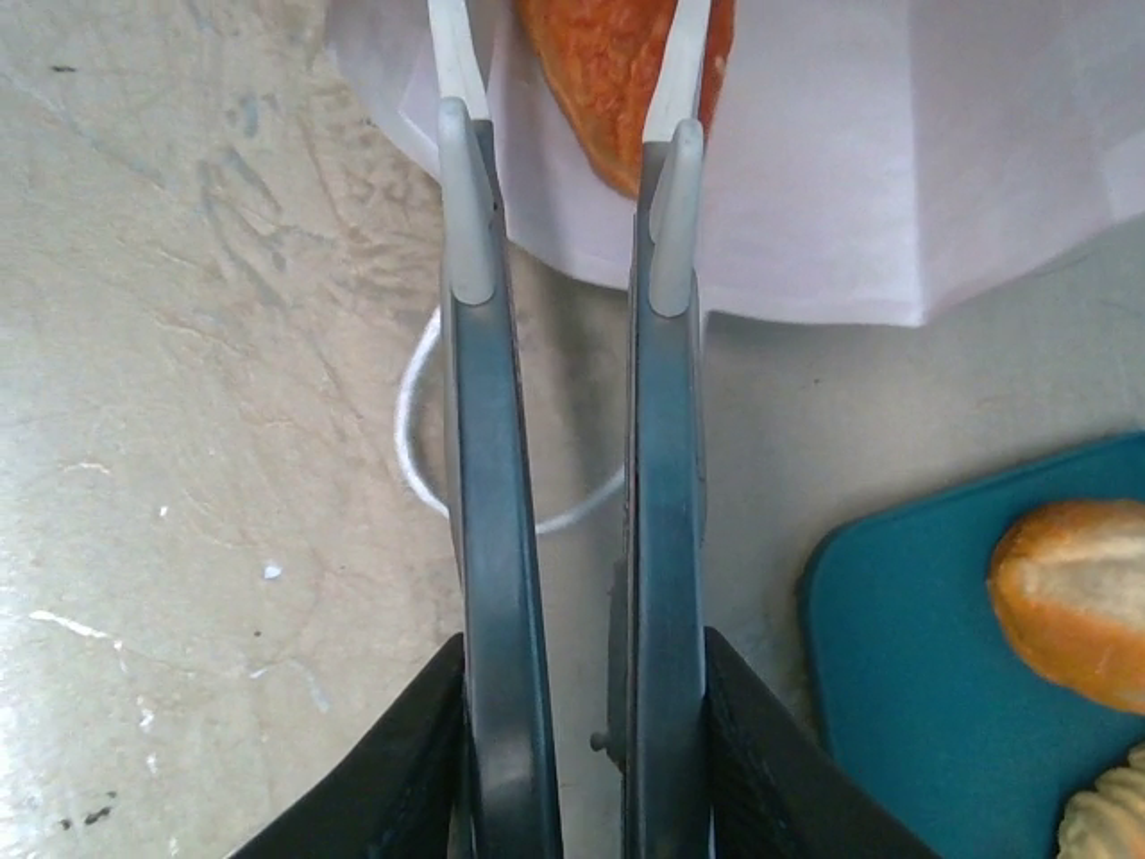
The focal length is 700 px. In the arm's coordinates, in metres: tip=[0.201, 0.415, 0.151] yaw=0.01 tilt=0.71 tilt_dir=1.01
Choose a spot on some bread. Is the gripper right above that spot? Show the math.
Bread: pixel (1067, 568)
Spot straight below the gripper: (583, 664)
Gap right in the image ~ 0.276 m
Gap up in the image ~ -0.011 m, ignoring height (the point only appears above the landing spot because of the viewpoint)
Image right, in the arm's axes = (cos(yaw), sin(yaw)) = (cos(0.01), sin(0.01)) = (1.000, 0.010)
Image up, in the arm's axes = (-sin(yaw), cos(yaw)) = (-0.010, 1.000)
Move = gap right * image right + gap up * image up = 0.276 * (1.000, 0.010) + (-0.011) * (-0.010, 1.000) = (0.276, -0.008) m
Target = tip + move = (0.201, 0.415) + (0.276, -0.008) = (0.477, 0.407) m
Distance to move = sqrt(0.276**2 + (-0.008)**2) = 0.276 m
Lined up (within 0.02 m)? 0.276 >= 0.02, so no
